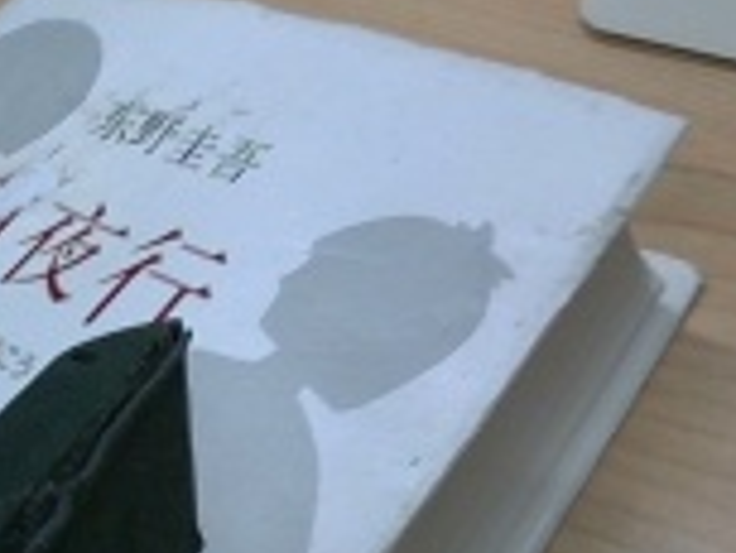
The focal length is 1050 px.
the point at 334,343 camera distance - 13.6 centimetres.
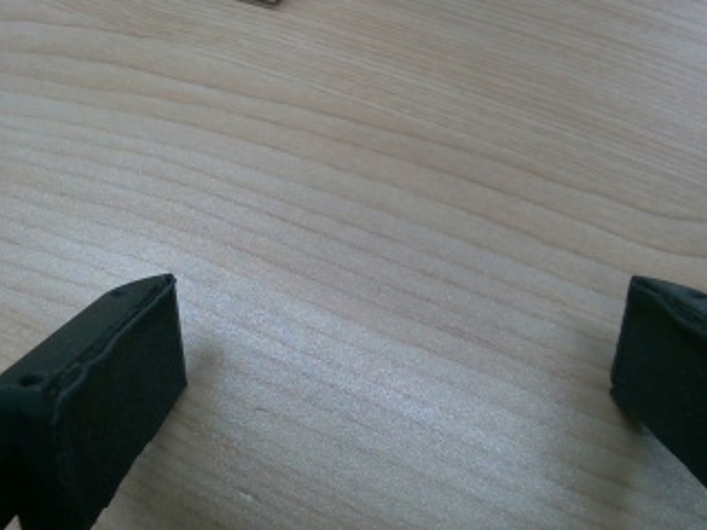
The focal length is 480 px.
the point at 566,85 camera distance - 13.5 centimetres.
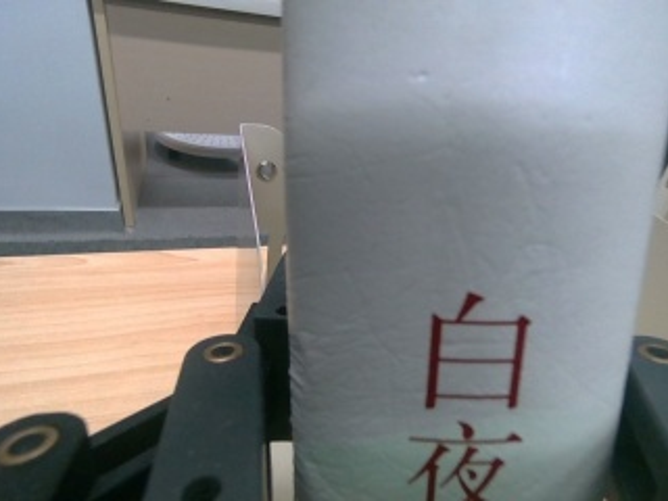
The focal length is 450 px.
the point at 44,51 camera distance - 116.7 centimetres.
